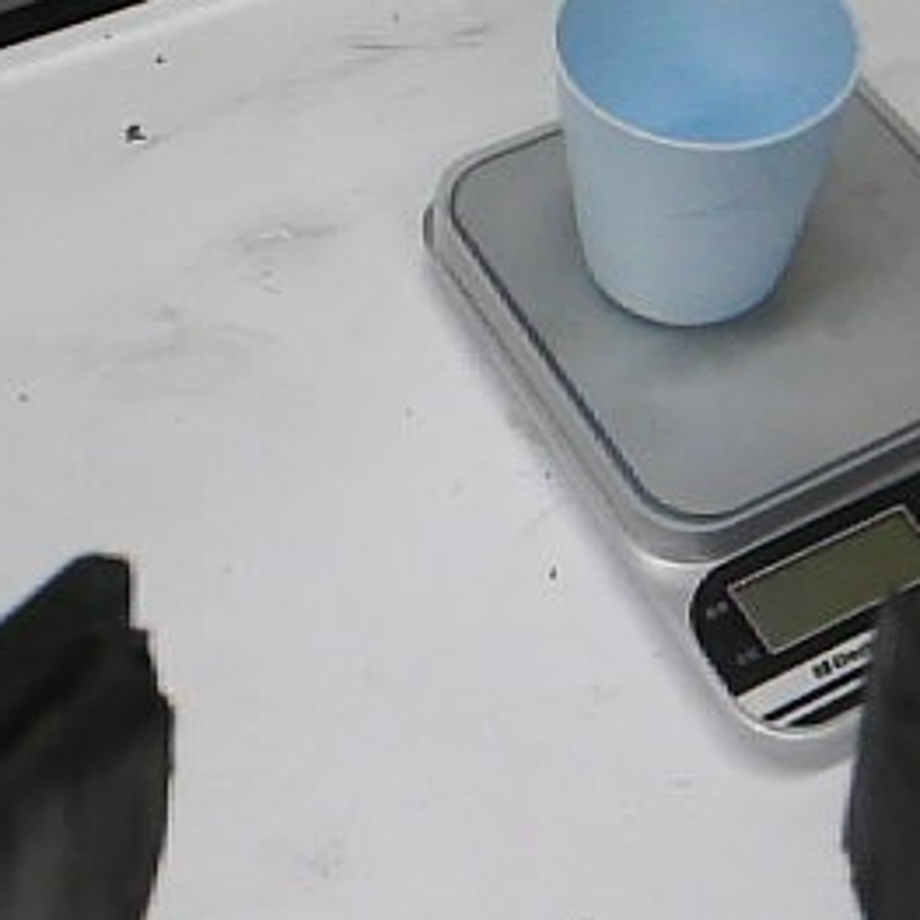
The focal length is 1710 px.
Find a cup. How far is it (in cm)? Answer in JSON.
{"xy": [704, 54], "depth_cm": 45.3}
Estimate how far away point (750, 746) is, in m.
0.425
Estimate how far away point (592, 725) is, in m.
0.429
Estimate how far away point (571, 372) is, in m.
0.454
